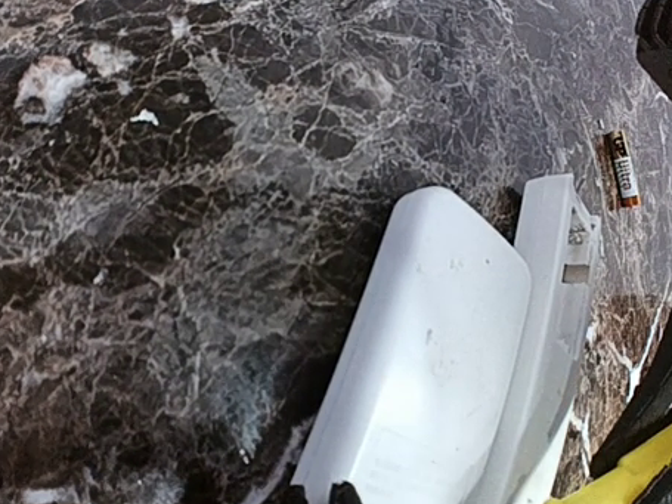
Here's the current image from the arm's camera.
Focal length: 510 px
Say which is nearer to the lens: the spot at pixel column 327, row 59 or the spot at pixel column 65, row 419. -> The spot at pixel column 65, row 419
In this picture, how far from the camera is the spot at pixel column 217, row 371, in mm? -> ~105 mm
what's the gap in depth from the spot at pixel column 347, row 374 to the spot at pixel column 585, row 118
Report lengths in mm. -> ~128 mm
